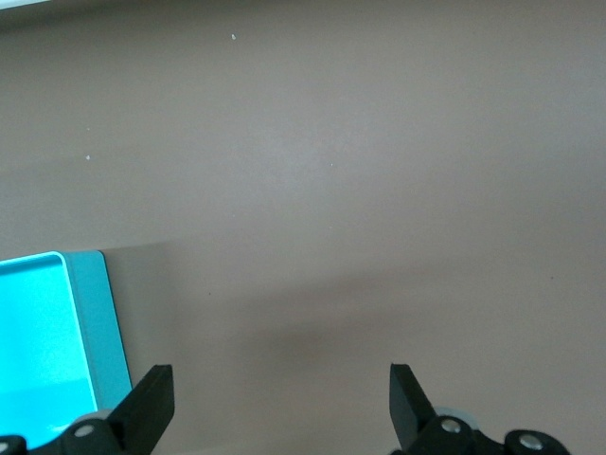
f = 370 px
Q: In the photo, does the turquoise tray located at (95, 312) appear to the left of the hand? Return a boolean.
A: True
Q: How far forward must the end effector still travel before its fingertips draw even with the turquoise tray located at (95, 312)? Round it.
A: Roughly 34 centimetres ahead of the tips.
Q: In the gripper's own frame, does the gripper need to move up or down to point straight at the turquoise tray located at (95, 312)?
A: It's down in the gripper's frame.
